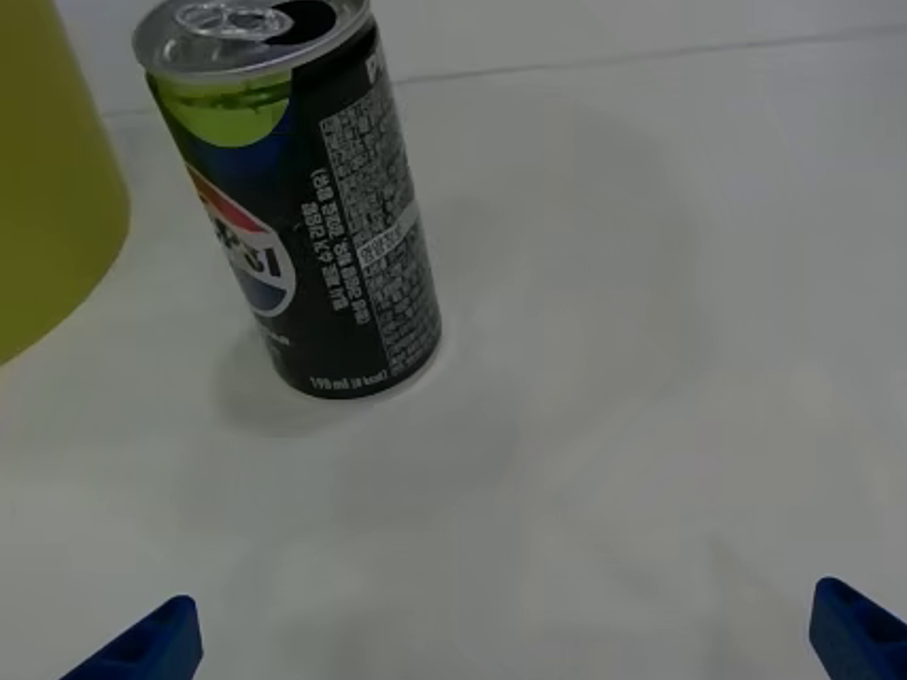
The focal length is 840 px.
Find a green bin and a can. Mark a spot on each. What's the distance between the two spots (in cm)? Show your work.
Green bin: at (43, 158), depth ≈ 25.6 cm
Can: at (300, 188), depth ≈ 18.5 cm
Difference across the image ≈ 10.1 cm
Depth difference = 25.6 − 18.5 = 7.1 cm
Distance = √(difference across the image² + depth difference²) = √(10.1² + 7.1²) = 12.3 cm
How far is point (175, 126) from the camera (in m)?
0.180
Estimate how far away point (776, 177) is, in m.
0.291
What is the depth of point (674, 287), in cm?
25.8
